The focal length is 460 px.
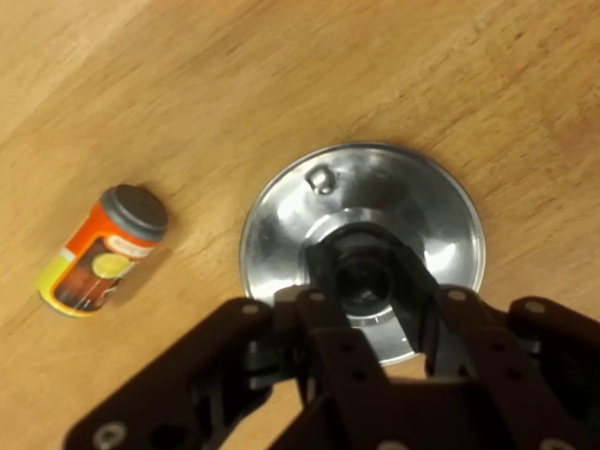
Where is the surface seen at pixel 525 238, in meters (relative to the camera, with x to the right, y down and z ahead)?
(0.091, 0.005, 0.189)

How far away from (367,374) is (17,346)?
0.200m

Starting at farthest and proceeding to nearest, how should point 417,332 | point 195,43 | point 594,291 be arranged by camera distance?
point 594,291
point 195,43
point 417,332

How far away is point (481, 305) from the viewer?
4.96 inches

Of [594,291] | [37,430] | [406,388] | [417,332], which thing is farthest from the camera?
[37,430]

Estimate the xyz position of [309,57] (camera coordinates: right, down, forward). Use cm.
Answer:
(0.3, -6.2, 17.1)

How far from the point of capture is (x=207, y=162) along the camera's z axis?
0.184 m

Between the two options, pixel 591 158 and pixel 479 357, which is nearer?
pixel 479 357

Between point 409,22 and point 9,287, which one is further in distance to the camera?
point 9,287

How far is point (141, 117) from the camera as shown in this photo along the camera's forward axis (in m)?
0.180

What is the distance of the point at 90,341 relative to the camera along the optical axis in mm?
214

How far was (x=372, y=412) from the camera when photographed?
7.6 centimetres

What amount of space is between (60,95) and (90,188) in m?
0.038

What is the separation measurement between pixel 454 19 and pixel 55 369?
0.764 feet

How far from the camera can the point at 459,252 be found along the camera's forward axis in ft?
0.568

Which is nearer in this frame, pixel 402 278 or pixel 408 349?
pixel 402 278

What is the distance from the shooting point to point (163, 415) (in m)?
0.082

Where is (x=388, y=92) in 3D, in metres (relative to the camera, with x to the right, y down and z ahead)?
(0.033, -0.049, 0.173)

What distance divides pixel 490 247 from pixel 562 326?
7.8 cm

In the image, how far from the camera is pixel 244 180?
0.609ft

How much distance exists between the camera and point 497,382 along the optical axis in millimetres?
88

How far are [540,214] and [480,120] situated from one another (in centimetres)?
4.6
